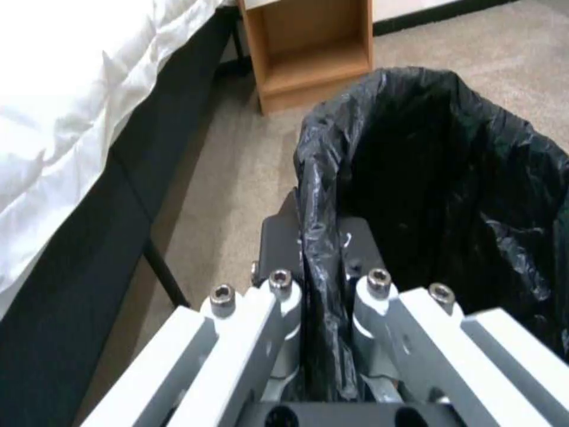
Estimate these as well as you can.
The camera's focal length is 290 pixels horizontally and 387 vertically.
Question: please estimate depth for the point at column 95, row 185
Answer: 38.4 cm

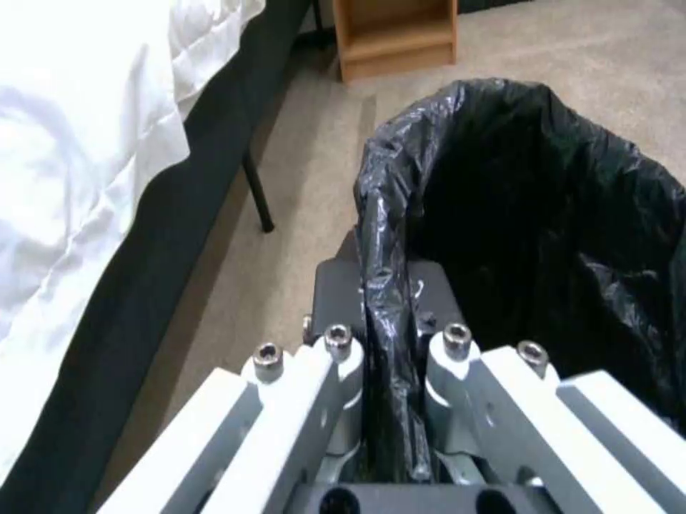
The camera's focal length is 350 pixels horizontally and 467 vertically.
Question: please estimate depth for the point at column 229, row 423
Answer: 7.5 cm

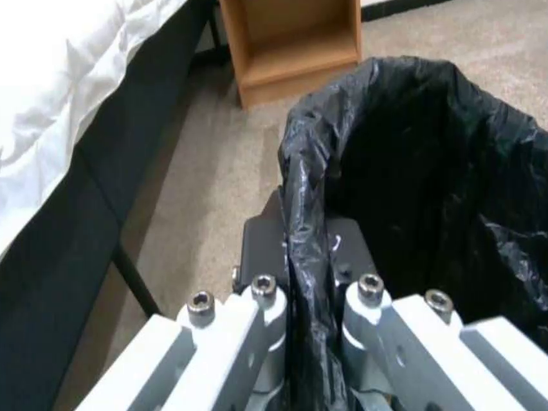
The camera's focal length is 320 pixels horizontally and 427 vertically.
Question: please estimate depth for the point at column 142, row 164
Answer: 57.7 cm

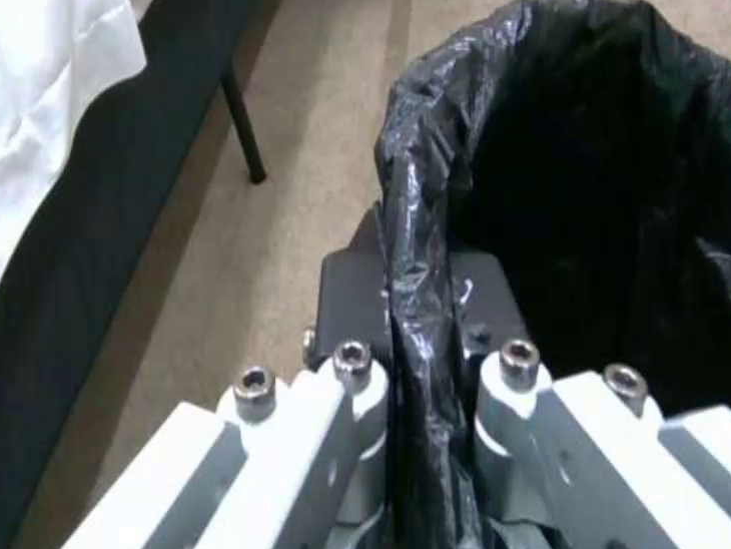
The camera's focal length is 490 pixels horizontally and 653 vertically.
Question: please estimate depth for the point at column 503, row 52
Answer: 13.2 cm

